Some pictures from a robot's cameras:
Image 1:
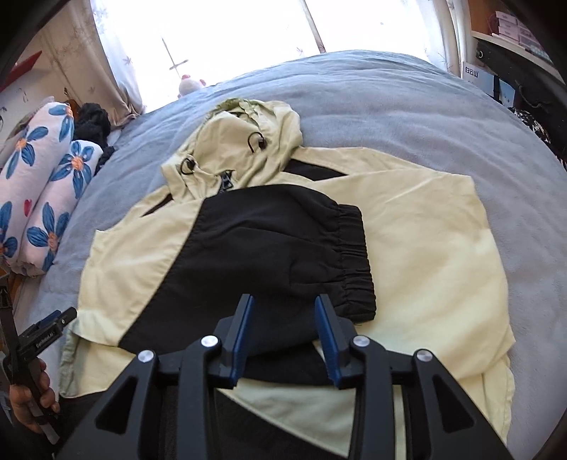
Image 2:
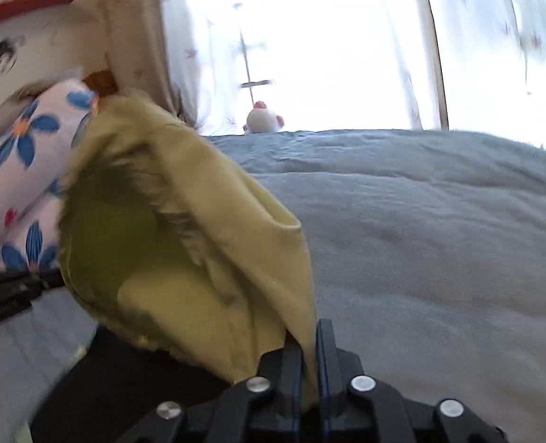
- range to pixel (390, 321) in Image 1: 13.4 cm
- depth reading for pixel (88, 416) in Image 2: 24.9 cm
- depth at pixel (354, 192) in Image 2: 54.7 cm
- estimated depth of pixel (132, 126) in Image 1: 81.8 cm
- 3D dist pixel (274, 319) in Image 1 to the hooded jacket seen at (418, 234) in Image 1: 14.5 cm
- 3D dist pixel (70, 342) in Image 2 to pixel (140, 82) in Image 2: 122.4 cm
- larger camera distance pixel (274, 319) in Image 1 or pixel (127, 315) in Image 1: pixel (127, 315) in Image 1
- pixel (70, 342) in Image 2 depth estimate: 38.0 cm
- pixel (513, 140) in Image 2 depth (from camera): 63.7 cm
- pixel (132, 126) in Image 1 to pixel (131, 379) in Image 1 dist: 126.9 cm
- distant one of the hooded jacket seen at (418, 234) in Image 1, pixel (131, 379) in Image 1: the hooded jacket seen at (418, 234) in Image 1
